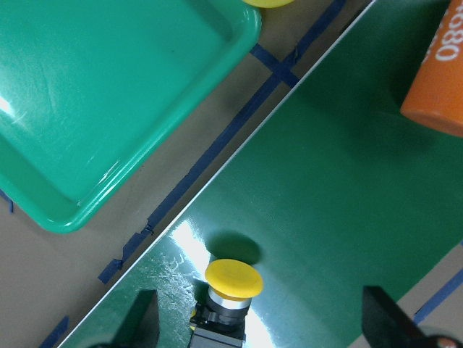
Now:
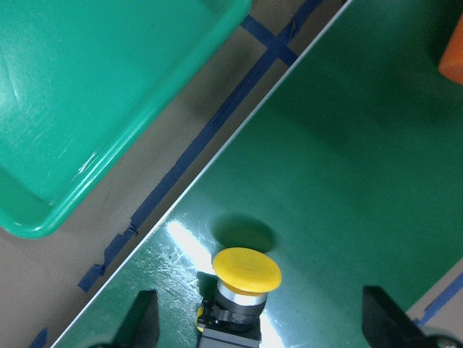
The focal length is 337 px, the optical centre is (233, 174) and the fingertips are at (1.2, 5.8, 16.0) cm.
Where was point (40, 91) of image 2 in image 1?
[74, 105]
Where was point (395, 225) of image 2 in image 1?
[367, 243]
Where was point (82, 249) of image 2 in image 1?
[103, 245]
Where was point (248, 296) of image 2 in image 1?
[233, 301]
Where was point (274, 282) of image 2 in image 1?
[255, 290]
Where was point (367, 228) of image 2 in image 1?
[341, 246]
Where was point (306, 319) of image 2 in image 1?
[286, 325]
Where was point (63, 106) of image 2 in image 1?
[93, 118]
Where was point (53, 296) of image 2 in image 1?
[76, 287]
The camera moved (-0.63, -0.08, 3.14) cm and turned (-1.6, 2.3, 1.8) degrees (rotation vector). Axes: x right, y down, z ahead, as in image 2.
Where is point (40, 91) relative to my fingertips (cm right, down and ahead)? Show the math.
Same point in image 1: (74, 105)
Lens distortion: small
Without the rotation = (74, 105) rotated by (1.6, -2.3, -1.8) degrees = (54, 99)
Parallax in x = 54 - 40 = 14 px
Pixels from centre = 54 - 233 = -179 px
Depth = (focal length * move right - pixels from centre * move ahead) / parallax = (337 * (-0.63) - (-179) * 3.14) / 14 = (-212.31 - (-562.06)) / 14 = 349.75 / 14 = 25.0 cm
Right of the camera = (x - centre x) * depth / focal length = (40 - 233) * 25.0 / 337 = -14.3 cm
Down from the camera = (y - centre y) * depth / focal length = (91 - 174) * 25.0 / 337 = -6.2 cm
From the fingertips = (right, down, depth) - fingertips = (-14.3, -6.2, 25.0) - (1.2, 5.8, 16.0) = (-15.5, -12.0, 9.0) cm
Is that point where the fingertips would close? no
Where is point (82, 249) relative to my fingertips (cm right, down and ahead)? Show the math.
Same point in image 1: (103, 245)
Lens distortion: small
Without the rotation = (103, 245) rotated by (1.6, -2.3, -1.8) degrees = (90, 241)
Parallax in x = 90 - 82 = 8 px, too small to triangulate
Depth by eye ~ 27.6 cm
Right of the camera = (x - centre x) * depth / focal length = (82 - 233) * 27.6 / 337 = -12.4 cm
Down from the camera = (y - centre y) * depth / focal length = (249 - 174) * 27.6 / 337 = 6.1 cm
From the fingertips = (right, down, depth) - fingertips = (-12.4, 6.1, 27.6) - (1.2, 5.8, 16.0) = (-13.6, 0.3, 11.6) cm
Is that point where the fingertips would close? no
